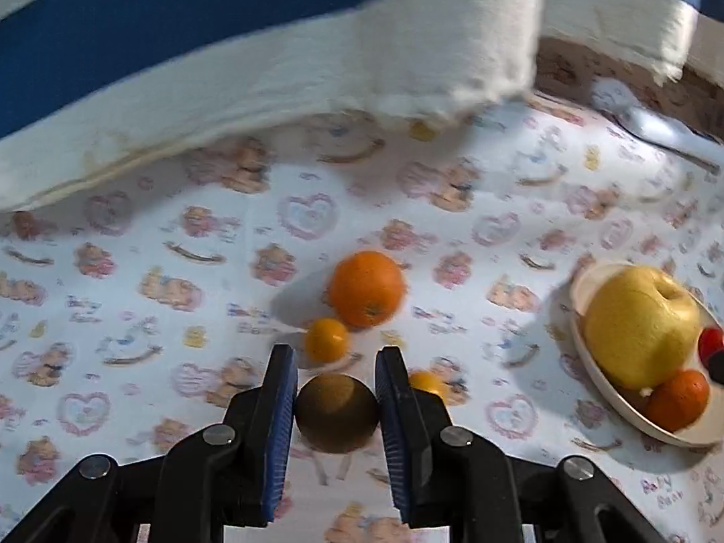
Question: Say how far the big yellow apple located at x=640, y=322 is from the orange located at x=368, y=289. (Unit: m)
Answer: 0.177m

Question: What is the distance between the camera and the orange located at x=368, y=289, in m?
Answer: 0.255m

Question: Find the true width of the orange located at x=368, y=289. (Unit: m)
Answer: 0.050m

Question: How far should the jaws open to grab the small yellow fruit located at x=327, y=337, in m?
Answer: 0.027m

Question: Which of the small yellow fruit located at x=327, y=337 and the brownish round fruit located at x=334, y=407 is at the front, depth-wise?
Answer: The brownish round fruit

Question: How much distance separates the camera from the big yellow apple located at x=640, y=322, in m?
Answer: 0.196m

